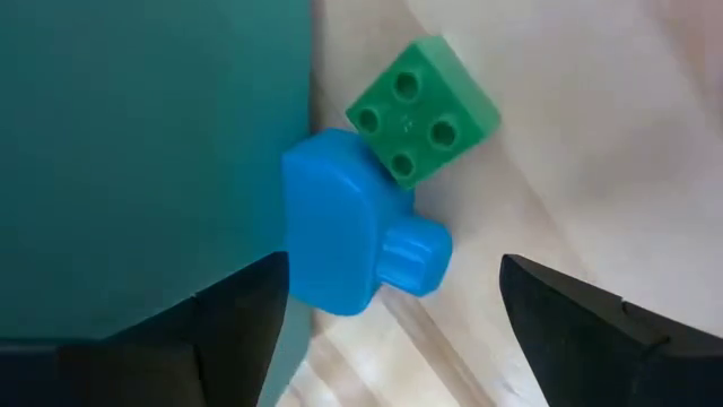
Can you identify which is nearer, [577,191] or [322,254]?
[577,191]

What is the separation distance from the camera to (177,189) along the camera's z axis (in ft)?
0.299

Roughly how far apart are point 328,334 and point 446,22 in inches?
6.65

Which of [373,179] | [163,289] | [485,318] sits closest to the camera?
[163,289]

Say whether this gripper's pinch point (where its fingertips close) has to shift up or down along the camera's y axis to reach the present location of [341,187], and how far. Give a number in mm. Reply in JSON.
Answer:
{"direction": "up", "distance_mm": 24}

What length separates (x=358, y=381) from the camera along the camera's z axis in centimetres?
21.6

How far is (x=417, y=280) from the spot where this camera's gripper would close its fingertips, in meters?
0.015

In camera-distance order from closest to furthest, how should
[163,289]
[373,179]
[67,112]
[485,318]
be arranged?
[67,112] → [163,289] → [373,179] → [485,318]

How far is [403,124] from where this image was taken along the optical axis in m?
0.107

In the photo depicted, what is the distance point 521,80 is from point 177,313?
0.341ft

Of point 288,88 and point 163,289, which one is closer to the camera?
point 163,289

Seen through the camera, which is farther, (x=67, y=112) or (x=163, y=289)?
(x=163, y=289)

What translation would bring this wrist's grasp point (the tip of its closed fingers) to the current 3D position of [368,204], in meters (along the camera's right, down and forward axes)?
(-0.008, -0.019, 0.005)

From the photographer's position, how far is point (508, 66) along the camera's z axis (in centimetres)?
10.5

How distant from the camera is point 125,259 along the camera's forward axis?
82 mm

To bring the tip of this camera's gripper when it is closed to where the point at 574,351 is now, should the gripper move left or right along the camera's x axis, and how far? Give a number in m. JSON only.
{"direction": "right", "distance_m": 0.033}

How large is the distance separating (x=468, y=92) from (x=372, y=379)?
0.169 m

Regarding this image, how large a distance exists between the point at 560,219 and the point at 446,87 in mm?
58

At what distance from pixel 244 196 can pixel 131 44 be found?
0.165 feet

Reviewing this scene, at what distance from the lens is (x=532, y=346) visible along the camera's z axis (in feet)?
0.294

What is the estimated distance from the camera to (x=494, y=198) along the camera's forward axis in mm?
125

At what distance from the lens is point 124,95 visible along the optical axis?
75mm

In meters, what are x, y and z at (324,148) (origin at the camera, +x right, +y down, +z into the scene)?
(-0.012, -0.019, 0.122)

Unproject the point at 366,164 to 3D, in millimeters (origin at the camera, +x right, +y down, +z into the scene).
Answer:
(1, -13, 118)

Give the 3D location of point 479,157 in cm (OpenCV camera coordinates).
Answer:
(3.9, -1.6, 12.1)

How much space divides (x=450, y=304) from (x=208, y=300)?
10.9 centimetres

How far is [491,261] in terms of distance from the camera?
0.136 meters
